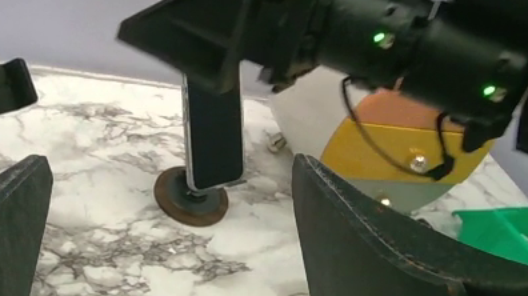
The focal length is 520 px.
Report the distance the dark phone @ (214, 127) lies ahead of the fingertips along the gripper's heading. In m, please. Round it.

0.27 m

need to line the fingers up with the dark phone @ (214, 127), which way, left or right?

right

